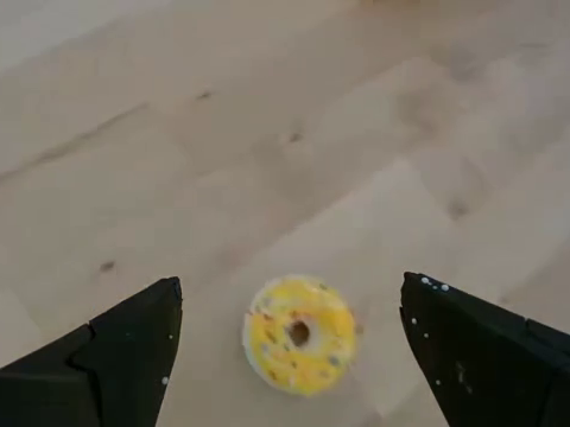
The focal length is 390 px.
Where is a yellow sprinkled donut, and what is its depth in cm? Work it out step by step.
Pixel: (298, 319)
Edges: (258, 293), (340, 375)
Apparent size = √((340 - 258)² + (375 - 293)²) = 116 px
Actual size ≈ 5.0 cm
Depth = focal length × actual size / apparent size = 390 × 5.0 / 116 = 16.8 cm
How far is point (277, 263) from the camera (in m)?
0.18
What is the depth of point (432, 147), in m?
0.22
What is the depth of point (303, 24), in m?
0.23
